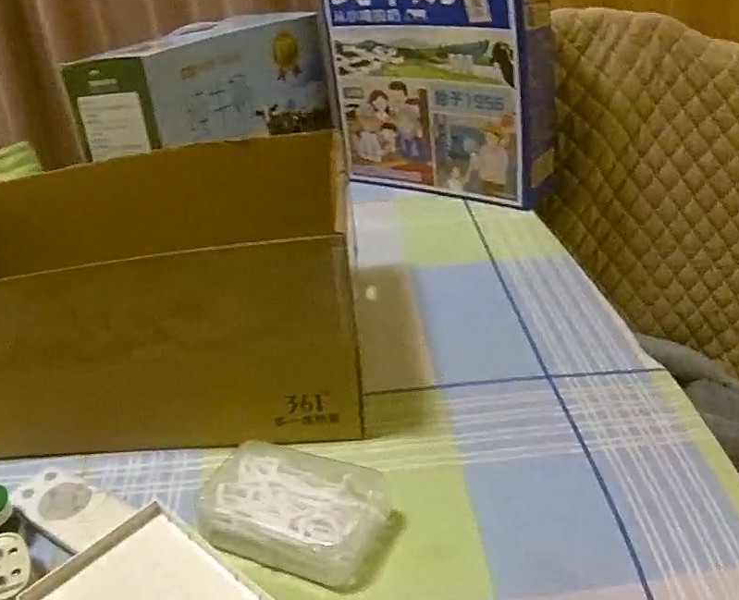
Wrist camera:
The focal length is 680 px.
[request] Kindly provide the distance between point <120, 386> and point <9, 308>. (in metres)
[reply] Just about 0.08m.
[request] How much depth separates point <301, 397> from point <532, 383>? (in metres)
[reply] 0.06m farther.
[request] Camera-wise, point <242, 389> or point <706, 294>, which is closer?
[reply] Point <242, 389> is the nearer one.
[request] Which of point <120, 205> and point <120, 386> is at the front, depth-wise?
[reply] Looks like point <120, 386>.
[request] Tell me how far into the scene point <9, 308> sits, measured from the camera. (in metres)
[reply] It's 0.34m away.
